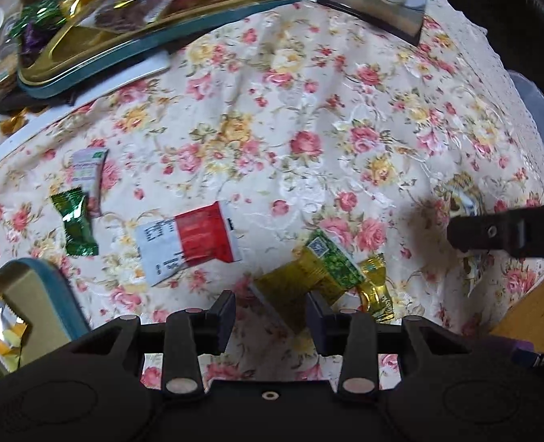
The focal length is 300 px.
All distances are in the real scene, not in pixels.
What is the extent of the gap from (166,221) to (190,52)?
15.3 cm

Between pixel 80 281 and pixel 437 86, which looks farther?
pixel 437 86

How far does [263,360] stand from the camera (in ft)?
0.69

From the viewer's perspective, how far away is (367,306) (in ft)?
0.69

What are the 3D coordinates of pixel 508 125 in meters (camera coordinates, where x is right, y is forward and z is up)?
(0.278, 0.258, 0.114)

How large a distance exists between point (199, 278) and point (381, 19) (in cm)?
33.2

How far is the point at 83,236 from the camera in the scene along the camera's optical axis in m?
0.21

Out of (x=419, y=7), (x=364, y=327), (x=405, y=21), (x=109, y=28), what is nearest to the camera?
(x=364, y=327)

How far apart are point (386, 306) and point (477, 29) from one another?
16.15 inches

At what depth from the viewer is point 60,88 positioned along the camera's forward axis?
196 millimetres

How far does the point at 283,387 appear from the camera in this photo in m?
0.06

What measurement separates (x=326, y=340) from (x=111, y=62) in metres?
0.27

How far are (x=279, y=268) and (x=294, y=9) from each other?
0.25 m

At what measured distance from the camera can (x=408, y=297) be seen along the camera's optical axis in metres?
0.22

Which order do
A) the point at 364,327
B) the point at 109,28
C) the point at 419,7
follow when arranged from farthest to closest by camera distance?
the point at 419,7, the point at 109,28, the point at 364,327

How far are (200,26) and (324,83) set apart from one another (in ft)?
0.41

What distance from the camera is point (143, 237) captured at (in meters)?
0.22

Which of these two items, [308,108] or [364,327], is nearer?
[364,327]

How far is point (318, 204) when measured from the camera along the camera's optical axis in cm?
23.6

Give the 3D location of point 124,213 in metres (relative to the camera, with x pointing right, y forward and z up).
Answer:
(-0.120, 0.225, 0.006)

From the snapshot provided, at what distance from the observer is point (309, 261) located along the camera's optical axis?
213mm

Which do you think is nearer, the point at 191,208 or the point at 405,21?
the point at 191,208

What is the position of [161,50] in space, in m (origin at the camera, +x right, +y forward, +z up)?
(-0.102, 0.234, 0.160)
